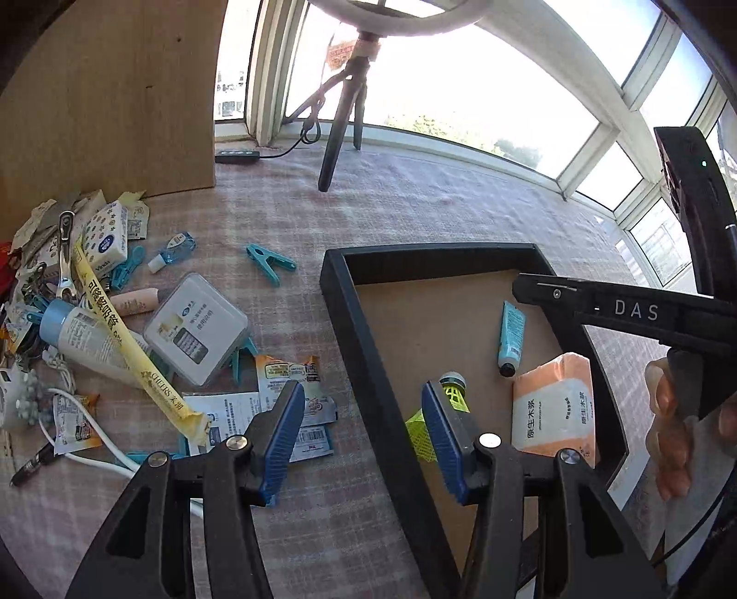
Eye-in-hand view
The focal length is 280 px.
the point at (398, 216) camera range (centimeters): 38.1
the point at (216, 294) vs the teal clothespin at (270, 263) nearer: point at (216, 294)
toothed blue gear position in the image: not visible
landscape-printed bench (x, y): no landscape-printed bench in this image
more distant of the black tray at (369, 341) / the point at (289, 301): point at (289, 301)
